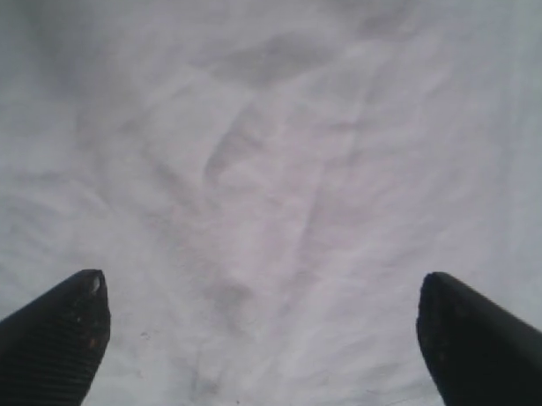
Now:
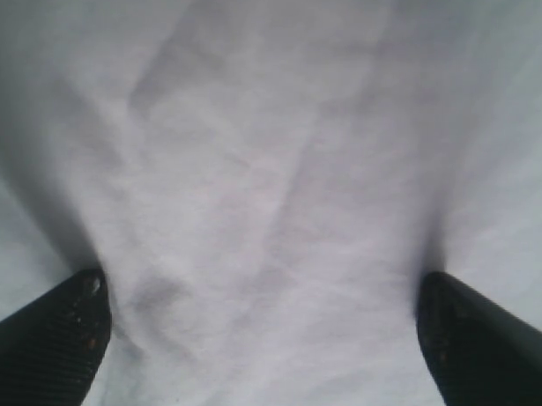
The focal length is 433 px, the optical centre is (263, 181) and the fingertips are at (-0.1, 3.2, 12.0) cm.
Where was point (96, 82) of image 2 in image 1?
[181, 162]
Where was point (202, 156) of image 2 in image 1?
[252, 201]
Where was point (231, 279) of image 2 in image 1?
[275, 281]
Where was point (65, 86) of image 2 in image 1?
[162, 167]
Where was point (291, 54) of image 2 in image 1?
[304, 132]
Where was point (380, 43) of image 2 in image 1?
[359, 121]
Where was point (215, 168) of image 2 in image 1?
[261, 208]
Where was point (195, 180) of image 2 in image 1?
[248, 217]
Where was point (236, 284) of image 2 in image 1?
[279, 284]
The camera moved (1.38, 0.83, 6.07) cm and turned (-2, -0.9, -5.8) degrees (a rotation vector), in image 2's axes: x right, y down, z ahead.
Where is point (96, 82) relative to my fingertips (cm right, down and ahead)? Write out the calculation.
Match in image 1: (181, 162)
Lens distortion: small
With the camera's turn undone = (181, 162) rotated by (2, 0.9, 5.8) degrees = (191, 139)
Disparity in x = 191 - 96 = 95 px
Pixels from centre = 191 - 263 = -72 px
Depth = (focal length * move right - pixels from centre * move ahead) / disparity = (433 * 1.38 - (-72) * 6.07) / 95 = (597.54 - (-437.04)) / 95 = 1034.58 / 95 = 10.9 cm
Right of the camera = (x - centre x) * depth / focal length = (96 - 263) * 10.9 / 433 = -4.2 cm
Down from the camera = (y - centre y) * depth / focal length = (82 - 181) * 10.9 / 433 = -2.5 cm
Offset = (right, down, depth) - fingertips = (-4.2, -2.5, 10.9) - (-0.1, 3.2, 12.0) = (-4.1, -5.7, -1.1) cm
If I closed now, would that point be between the fingertips? no
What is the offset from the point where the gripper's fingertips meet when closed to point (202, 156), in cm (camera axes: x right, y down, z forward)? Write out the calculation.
Match in image 1: (252, 201)
Lens distortion: small
With the camera's turn undone = (252, 201) rotated by (2, 0.9, 5.8) degrees = (258, 185)
Disparity in x = 258 - 202 = 56 px
Pixels from centre = 258 - 263 = -5 px
Depth = (focal length * move right - pixels from centre * move ahead) / disparity = (433 * 1.38 - (-5) * 6.07) / 56 = (597.54 - (-30.35)) / 56 = 627.89 / 56 = 11.2 cm
Right of the camera = (x - centre x) * depth / focal length = (202 - 263) * 11.2 / 433 = -1.6 cm
Down from the camera = (y - centre y) * depth / focal length = (156 - 181) * 11.2 / 433 = -0.6 cm
Offset = (right, down, depth) - fingertips = (-1.6, -0.6, 11.2) - (-0.1, 3.2, 12.0) = (-1.5, -3.8, -0.8) cm
If I closed now, would that point be between the fingertips? no
